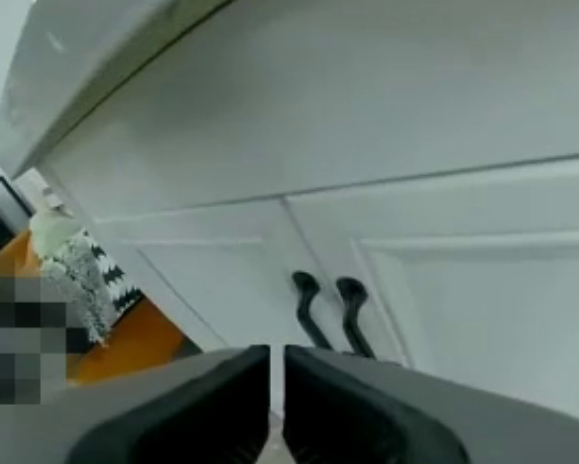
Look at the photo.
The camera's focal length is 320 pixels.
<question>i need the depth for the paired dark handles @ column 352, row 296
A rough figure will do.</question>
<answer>19 centimetres.</answer>
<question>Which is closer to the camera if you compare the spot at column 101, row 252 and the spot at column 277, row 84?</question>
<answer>The spot at column 277, row 84.</answer>
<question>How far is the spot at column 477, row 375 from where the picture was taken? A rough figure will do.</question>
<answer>20 centimetres.</answer>
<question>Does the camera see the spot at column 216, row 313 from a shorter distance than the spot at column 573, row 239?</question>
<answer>Nope.</answer>
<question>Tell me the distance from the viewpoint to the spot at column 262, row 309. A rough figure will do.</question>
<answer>28 centimetres.</answer>
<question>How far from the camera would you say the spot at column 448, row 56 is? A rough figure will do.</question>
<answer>8 centimetres.</answer>
